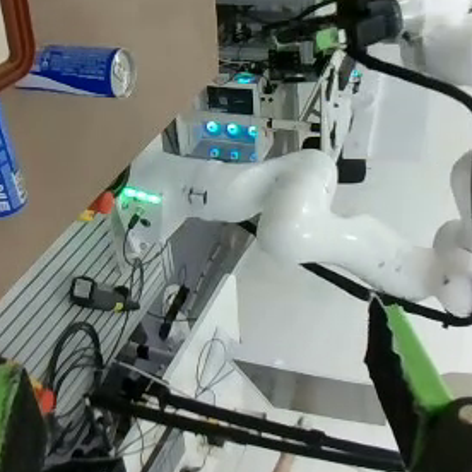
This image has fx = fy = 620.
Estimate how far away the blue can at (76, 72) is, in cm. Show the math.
Physical size ≈ 4.8 cm
Endpoints: (76, 93), (78, 47)
Size in the image = sqrt((78 - 76)^2 + (93 - 47)^2) = 46 px
Depth = focal length * physical size / size in the image = 620 * 4.8 / 46 = 64.7 cm
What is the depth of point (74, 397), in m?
1.159
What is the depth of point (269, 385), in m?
1.371
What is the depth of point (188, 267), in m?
3.662
